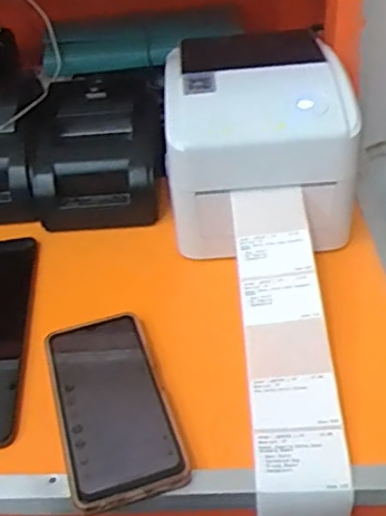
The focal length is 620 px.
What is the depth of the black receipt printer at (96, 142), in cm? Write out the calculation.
Opposite edges: (98, 74), (98, 229)
Real size ≈ 17.1 cm
Size in the image = 229 - 74 = 155 px
Distance = focal length · real size / size in the image = 620 · 17.1 / 155 = 68.4 cm
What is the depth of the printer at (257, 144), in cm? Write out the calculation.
Opposite edges: (232, 34), (232, 256)
Real size ≈ 21.9 cm
Size in the image = 256 - 34 = 222 px
Distance = focal length · real size / size in the image = 620 · 21.9 / 222 = 61.2 cm
